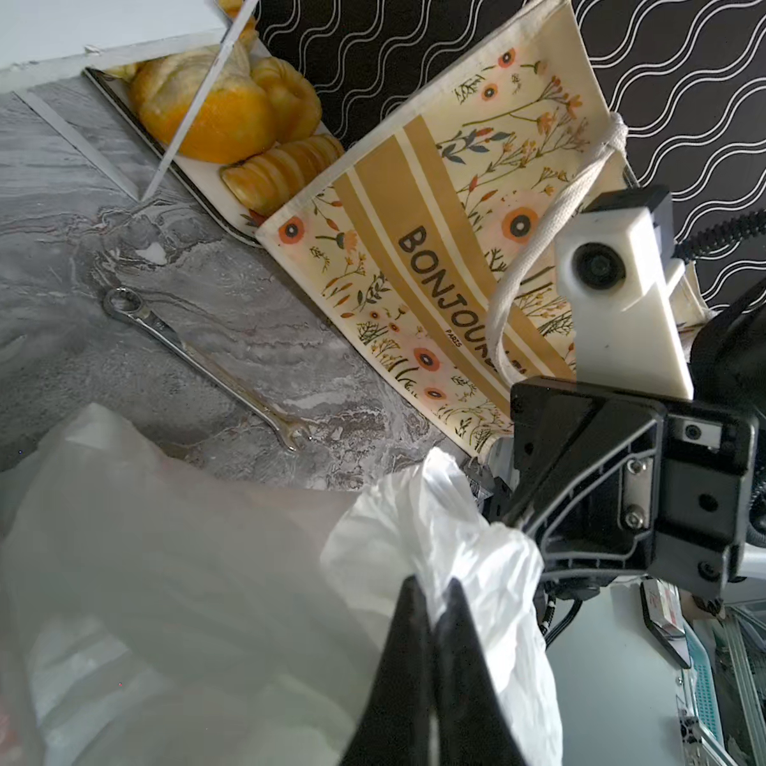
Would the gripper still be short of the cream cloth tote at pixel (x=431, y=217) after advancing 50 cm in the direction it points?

No

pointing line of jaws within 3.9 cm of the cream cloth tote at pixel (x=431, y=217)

Yes

